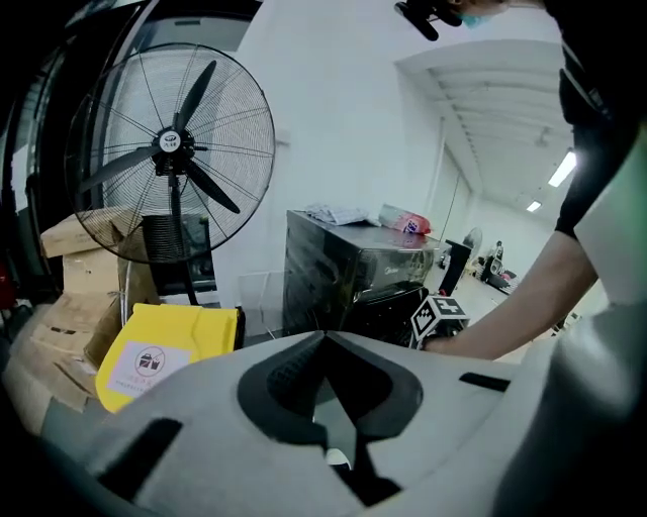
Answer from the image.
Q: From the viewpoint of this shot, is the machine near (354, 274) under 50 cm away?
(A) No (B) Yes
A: B
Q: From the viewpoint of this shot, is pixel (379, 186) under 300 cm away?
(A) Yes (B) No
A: A
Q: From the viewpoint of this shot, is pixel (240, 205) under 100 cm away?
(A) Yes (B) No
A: A
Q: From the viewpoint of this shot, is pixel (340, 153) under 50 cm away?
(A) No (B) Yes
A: A
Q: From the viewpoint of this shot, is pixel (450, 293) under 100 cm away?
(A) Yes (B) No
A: B
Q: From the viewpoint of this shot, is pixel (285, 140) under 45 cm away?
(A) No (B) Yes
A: A
